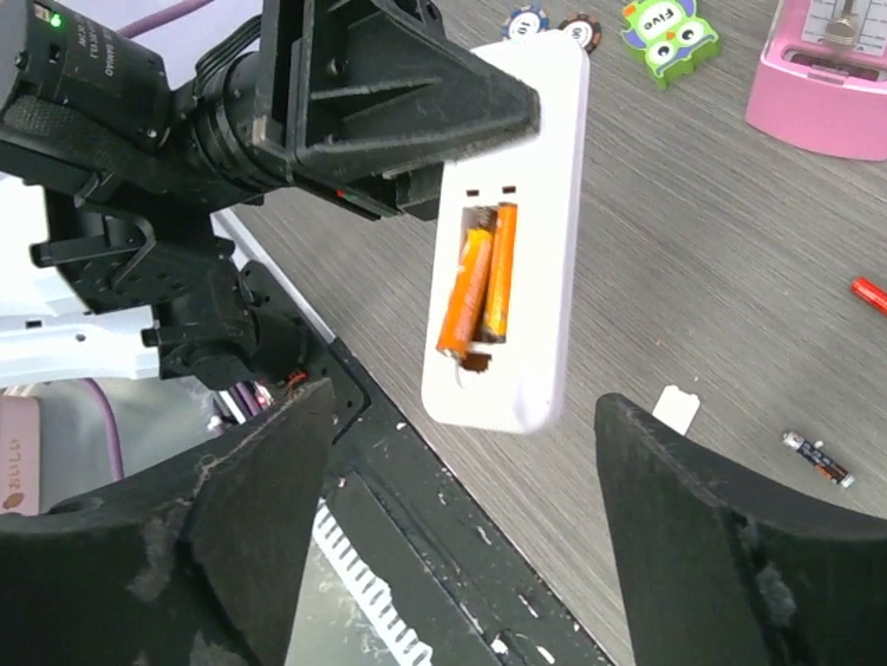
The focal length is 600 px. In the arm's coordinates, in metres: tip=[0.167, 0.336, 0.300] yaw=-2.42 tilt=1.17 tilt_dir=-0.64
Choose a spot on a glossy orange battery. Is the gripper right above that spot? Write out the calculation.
Glossy orange battery: at (467, 294)
Where the gripper would land: (519, 418)
Offset right in the image ≈ -0.012 m
Offset up in the image ≈ 0.039 m
Image right, in the arm's axes = (cos(yaw), sin(yaw)) = (cos(-2.42), sin(-2.42)) = (-0.751, -0.661)
Image up, in the arm's axes = (-sin(yaw), cos(yaw)) = (0.661, -0.751)
Move = offset right × image right + offset up × image up = -0.012 × (-0.751, -0.661) + 0.039 × (0.661, -0.751) = (0.035, -0.021) m
Target = tip + move = (0.167, 0.336) + (0.035, -0.021) = (0.202, 0.315) m
Length of the move = √(0.035² + (-0.021)²) = 0.041 m
Lined up (within 0.02 m)? 0.041 ≥ 0.02, so no
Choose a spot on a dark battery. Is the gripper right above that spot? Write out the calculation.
Dark battery: at (835, 472)
Where the gripper would land: (519, 418)
Offset right in the image ≈ 0.106 m
Offset up in the image ≈ -0.012 m
Image right, in the arm's axes = (cos(yaw), sin(yaw)) = (cos(-2.42), sin(-2.42)) = (-0.751, -0.661)
Image up, in the arm's axes = (-sin(yaw), cos(yaw)) = (0.661, -0.751)
Move = offset right × image right + offset up × image up = 0.106 × (-0.751, -0.661) + (-0.012) × (0.661, -0.751) = (-0.088, -0.061) m
Target = tip + move = (0.167, 0.336) + (-0.088, -0.061) = (0.079, 0.275) m
Length of the move = √((-0.088)² + (-0.061)²) = 0.107 m
Lined up (within 0.02 m)? 0.107 ≥ 0.02, so no
